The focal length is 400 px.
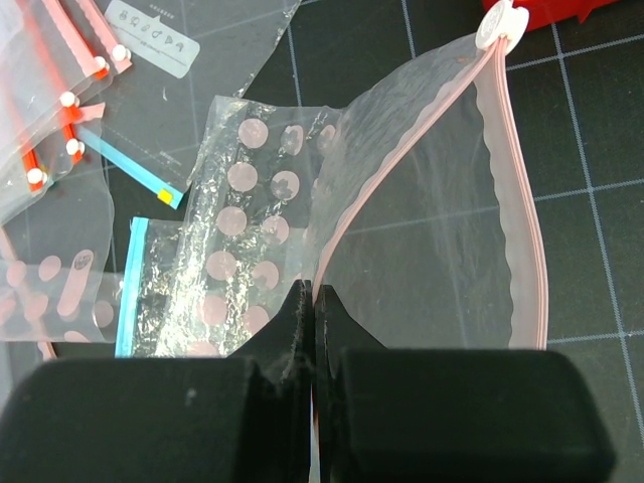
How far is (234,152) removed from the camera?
357 millimetres

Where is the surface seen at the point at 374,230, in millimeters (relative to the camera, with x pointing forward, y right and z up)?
(336, 44, 11)

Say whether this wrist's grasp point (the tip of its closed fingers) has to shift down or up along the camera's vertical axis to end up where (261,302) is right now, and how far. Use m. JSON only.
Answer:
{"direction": "down", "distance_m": 0.034}

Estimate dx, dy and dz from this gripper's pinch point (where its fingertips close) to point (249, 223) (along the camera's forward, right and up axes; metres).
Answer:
(0.203, -0.062, 0.036)

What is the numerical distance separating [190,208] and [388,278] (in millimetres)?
191

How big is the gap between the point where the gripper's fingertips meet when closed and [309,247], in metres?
0.197

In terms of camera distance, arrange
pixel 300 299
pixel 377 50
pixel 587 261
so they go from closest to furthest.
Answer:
pixel 300 299 < pixel 587 261 < pixel 377 50

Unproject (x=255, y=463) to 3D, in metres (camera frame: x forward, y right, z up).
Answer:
(0.040, -0.007, -0.022)

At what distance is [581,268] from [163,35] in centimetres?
42.6

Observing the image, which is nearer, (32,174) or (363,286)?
(363,286)

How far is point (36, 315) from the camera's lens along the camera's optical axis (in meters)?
0.380

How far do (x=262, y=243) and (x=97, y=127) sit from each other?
0.696ft

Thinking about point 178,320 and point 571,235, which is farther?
point 178,320

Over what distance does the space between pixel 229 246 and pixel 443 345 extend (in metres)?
0.200

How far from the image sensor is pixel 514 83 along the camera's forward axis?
0.310 meters

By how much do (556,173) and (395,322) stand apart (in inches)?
6.80

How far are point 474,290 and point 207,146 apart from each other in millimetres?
273

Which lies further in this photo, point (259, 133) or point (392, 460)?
point (259, 133)

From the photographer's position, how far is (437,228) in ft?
1.132

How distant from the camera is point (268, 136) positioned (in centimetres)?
35.3

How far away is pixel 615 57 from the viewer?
11.62 inches

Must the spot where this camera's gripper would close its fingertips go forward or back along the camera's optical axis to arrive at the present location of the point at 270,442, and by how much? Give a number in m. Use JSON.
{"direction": "back", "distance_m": 0.099}

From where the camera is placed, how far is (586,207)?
0.293 metres

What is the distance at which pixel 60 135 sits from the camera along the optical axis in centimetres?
39.5

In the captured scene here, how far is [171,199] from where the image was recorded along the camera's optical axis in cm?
36.7

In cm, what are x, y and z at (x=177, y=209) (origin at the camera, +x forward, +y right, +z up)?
(37.0, -13.6, 3.2)

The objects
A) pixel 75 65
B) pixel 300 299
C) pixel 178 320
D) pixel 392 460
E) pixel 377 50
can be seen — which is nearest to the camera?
pixel 392 460
